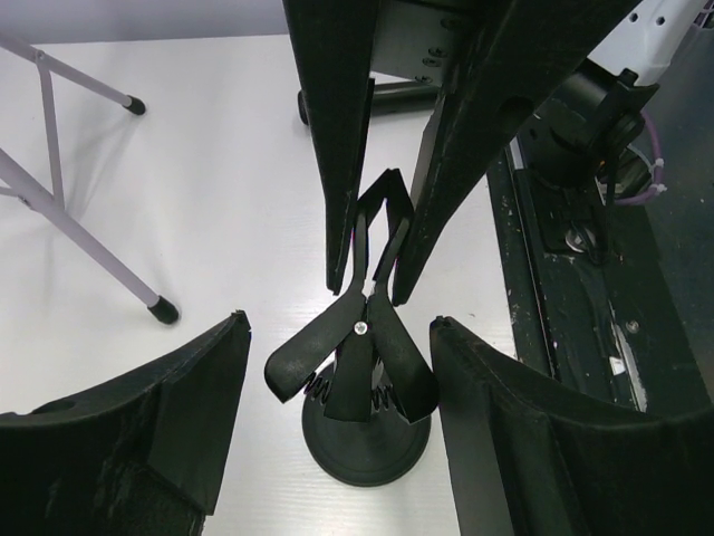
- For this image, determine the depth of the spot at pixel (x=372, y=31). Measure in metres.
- That's 0.085 m.
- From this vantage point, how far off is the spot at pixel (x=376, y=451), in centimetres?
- Its depth is about 35.7 cm.
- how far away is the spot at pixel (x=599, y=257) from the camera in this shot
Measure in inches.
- 17.1 in.
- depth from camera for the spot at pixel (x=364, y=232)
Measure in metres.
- Around 0.134 m.
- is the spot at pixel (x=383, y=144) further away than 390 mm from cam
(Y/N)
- Y
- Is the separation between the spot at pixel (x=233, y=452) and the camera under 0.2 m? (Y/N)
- N
